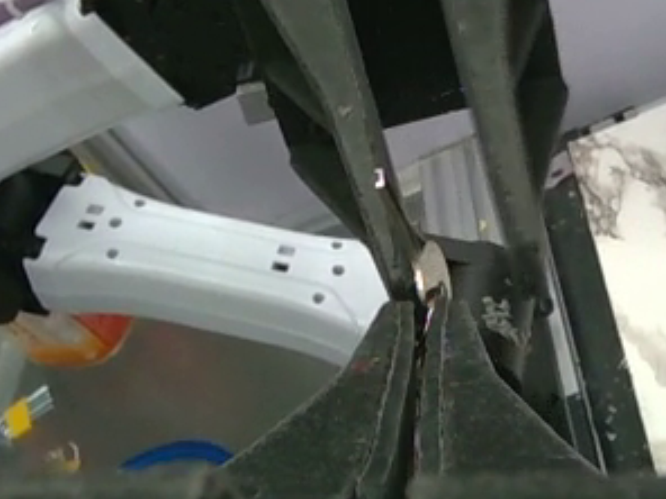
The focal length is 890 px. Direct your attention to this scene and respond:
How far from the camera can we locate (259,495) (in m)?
0.074

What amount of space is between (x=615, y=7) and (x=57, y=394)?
1.871 ft

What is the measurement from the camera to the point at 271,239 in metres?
0.469

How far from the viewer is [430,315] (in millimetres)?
133

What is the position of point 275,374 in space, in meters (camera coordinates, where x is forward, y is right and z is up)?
(0.684, -0.041, -0.093)

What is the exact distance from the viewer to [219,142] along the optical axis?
29.92 inches

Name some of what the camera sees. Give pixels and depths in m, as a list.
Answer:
- key (428, 273): 0.151 m

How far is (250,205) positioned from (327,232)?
0.082 m

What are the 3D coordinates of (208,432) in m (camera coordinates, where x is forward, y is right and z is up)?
(0.681, -0.090, -0.135)

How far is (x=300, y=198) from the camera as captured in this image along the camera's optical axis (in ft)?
2.632

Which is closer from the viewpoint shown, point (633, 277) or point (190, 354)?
point (633, 277)

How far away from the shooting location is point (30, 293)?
48.1cm

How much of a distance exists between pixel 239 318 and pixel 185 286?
0.105 feet

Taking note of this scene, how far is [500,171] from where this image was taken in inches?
5.82

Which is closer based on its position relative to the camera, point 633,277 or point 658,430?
point 658,430

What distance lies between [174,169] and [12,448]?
0.269m

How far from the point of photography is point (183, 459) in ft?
2.207

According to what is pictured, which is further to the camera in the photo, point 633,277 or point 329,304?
point 633,277
